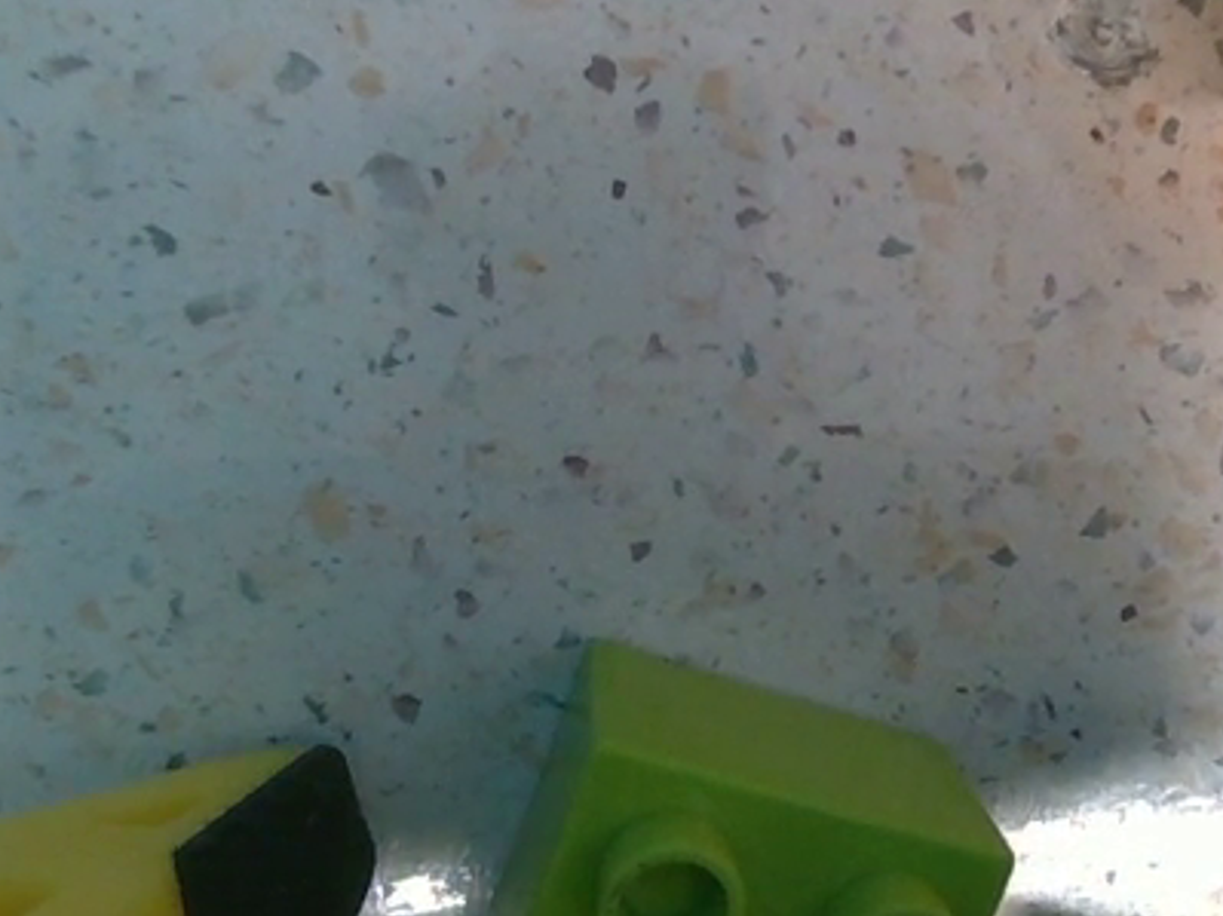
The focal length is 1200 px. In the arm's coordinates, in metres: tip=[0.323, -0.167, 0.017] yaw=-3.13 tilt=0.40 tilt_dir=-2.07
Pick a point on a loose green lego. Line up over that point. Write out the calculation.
Loose green lego: pixel (740, 899)
Going straight down, the gripper lands at: (800, 813)
Offset right in the picture ~ -0.006 m
Offset up in the picture ~ 0.002 m
Picture right, in the arm's axes = (cos(yaw), sin(yaw)) = (cos(-3.13), sin(-3.13)) = (-1.000, -0.012)
Picture up, in the arm's axes = (-sin(yaw), cos(yaw)) = (0.012, -1.000)
Move = offset right * picture right + offset up * picture up = -0.006 * (-1.000, -0.012) + 0.002 * (0.012, -1.000) = (0.006, -0.002) m
New position = tip + move = (0.323, -0.167) + (0.006, -0.002) = (0.329, -0.169) m
Distance to move = sqrt(0.006**2 + (-0.002)**2) = 0.006 m
Lined up already (within 0.02 m)? 0.006 < 0.02, so yes
